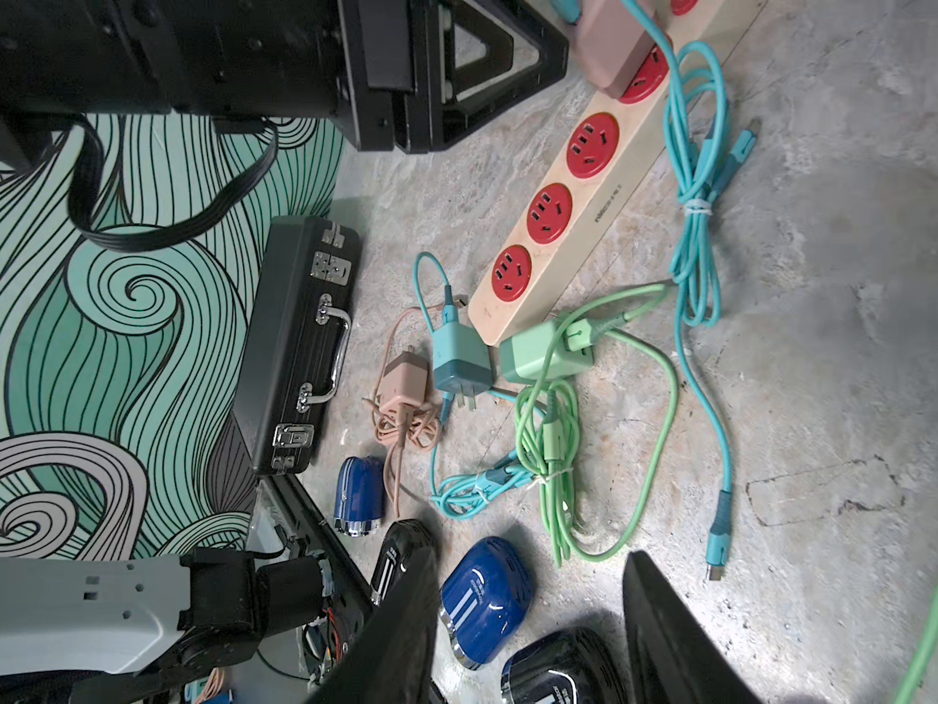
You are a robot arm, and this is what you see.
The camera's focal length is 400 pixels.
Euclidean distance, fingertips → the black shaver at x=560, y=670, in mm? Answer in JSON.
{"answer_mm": 156}

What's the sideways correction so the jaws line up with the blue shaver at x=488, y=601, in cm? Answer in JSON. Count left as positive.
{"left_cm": 2.4}

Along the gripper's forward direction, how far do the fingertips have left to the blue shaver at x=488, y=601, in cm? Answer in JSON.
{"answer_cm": 9.4}

